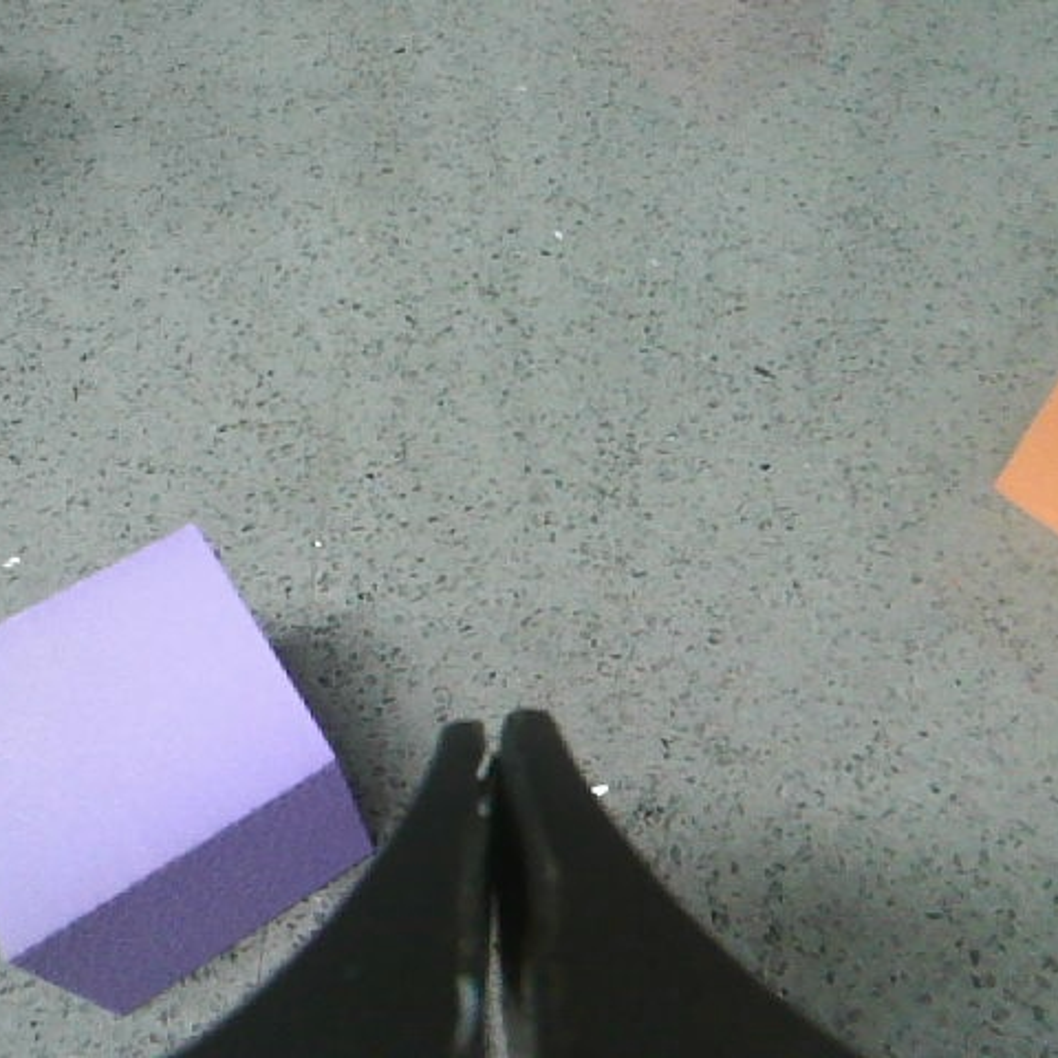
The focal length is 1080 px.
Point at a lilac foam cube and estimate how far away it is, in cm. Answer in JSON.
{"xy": [142, 783], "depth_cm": 19.2}
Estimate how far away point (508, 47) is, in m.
0.397
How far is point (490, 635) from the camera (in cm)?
27.1
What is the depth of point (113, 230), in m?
0.349
